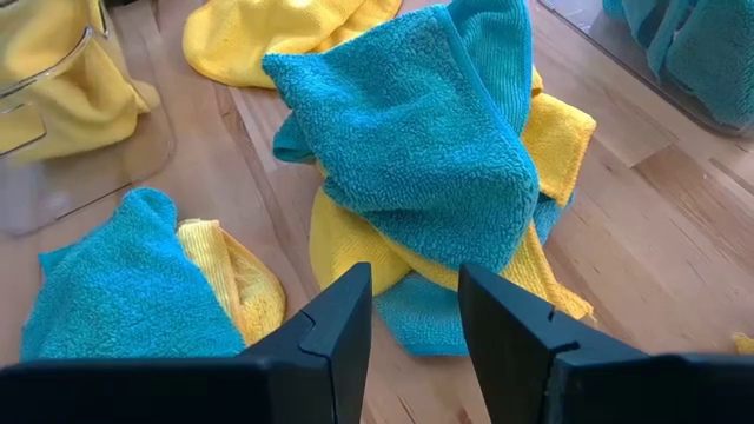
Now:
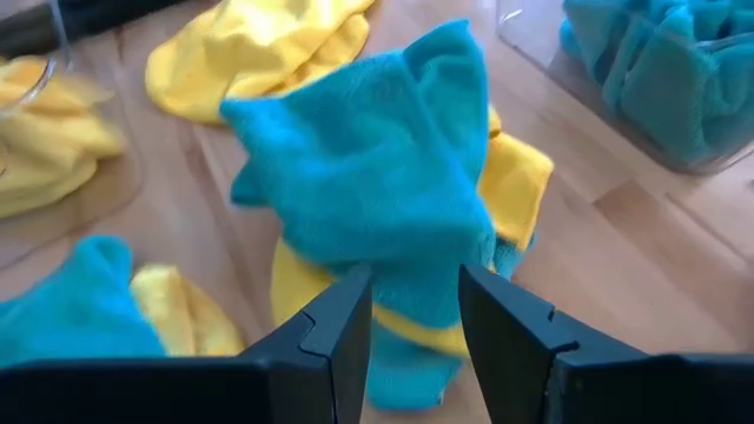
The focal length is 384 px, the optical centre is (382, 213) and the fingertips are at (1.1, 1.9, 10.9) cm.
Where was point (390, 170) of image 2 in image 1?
[433, 121]
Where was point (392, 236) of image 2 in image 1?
[435, 185]
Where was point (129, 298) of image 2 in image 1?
[175, 246]
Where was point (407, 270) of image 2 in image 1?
[447, 219]
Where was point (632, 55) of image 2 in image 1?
[684, 10]
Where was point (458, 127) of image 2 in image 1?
[501, 82]
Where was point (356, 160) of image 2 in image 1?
[398, 112]
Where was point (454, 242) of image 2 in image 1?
[497, 190]
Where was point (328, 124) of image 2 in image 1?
[369, 77]
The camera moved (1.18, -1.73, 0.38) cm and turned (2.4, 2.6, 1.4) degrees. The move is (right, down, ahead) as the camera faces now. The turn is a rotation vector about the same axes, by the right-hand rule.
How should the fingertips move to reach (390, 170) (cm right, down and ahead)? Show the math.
In image 1: (433, 121)
Lens distortion: small
Without the rotation = (433, 121) rotated by (-2.4, -2.6, -1.4) degrees = (413, 137)
Disparity in y = 137 − 170 = -33 px
Pixels from centre = 137 − 213 = -76 px
Depth = (focal length × move down − pixels from centre × move ahead) ÷ disparity = (384 × (-1.73) − (-76) × 0.38) ÷ (-33) = (-664.32 − (-28.88)) ÷ (-33) = -635.44 ÷ (-33) = 19.3 cm
Right of the camera = (x − centre x) × depth ÷ focal length = (390 − 382) × 19.3 ÷ 384 = 0.4 cm
Down from the camera = (y − centre y) × depth ÷ focal length = (170 − 213) × 19.3 ÷ 384 = -2.2 cm
From the fingertips = (right, down, depth) − fingertips = (0.4, -2.2, 19.3) − (1.1, 1.9, 10.9) = (-0.7, -4.1, 8.4) cm
Between the fingers? no
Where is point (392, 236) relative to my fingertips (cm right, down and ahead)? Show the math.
In image 1: (435, 185)
Lens distortion: small
Without the rotation = (435, 185) rotated by (-2.4, -2.6, -1.4) degrees = (417, 200)
Disparity in y = 200 − 236 = -36 px
Pixels from centre = 200 − 213 = -13 px
Depth = (focal length × move down − pixels from centre × move ahead) ÷ disparity = (384 × (-1.73) − (-13) × 0.38) ÷ (-36) = (-664.32 − (-4.94)) ÷ (-36) = -659.38 ÷ (-36) = 18.3 cm
Right of the camera = (x − centre x) × depth ÷ focal length = (392 − 382) × 18.3 ÷ 384 = 0.5 cm
Down from the camera = (y − centre y) × depth ÷ focal length = (236 − 213) × 18.3 ÷ 384 = 1.1 cm
From the fingertips = (right, down, depth) − fingertips = (0.5, 1.1, 18.3) − (1.1, 1.9, 10.9) = (-0.6, -0.8, 7.4) cm
Between the fingers? no
